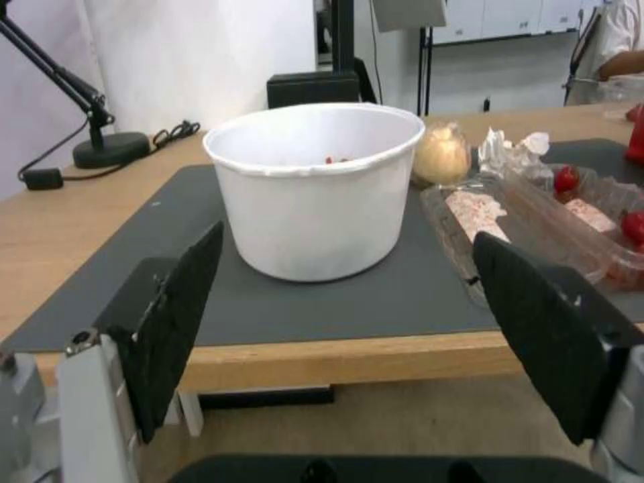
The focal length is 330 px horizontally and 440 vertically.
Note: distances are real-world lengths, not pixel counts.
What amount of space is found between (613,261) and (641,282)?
31 mm

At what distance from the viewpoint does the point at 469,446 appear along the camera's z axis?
1.030m

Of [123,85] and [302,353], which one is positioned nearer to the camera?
[302,353]

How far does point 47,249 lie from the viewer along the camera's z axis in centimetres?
39.0

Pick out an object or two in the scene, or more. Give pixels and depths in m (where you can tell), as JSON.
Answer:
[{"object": "white bowl", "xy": [315, 195], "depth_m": 0.254}, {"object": "crumpled tissue", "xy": [510, 150], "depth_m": 0.454}, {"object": "open clear plastic tray", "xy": [537, 221]}]

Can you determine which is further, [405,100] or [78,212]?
[405,100]

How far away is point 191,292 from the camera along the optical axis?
10.0cm

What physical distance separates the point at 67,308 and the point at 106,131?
689 mm

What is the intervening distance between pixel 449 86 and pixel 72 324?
317.9 cm

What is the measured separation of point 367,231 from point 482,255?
0.172m

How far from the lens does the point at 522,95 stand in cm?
295.9

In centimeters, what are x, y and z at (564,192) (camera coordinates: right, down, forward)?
(29.5, -4.5, 39.0)

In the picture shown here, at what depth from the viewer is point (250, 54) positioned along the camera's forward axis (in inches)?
31.17

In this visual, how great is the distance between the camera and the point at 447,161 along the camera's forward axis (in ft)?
1.400

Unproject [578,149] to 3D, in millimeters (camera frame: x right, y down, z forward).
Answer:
(434, -117, 542)

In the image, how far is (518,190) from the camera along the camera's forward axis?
38.8 centimetres

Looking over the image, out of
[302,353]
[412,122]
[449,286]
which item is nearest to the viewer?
[302,353]

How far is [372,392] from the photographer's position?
1207 mm
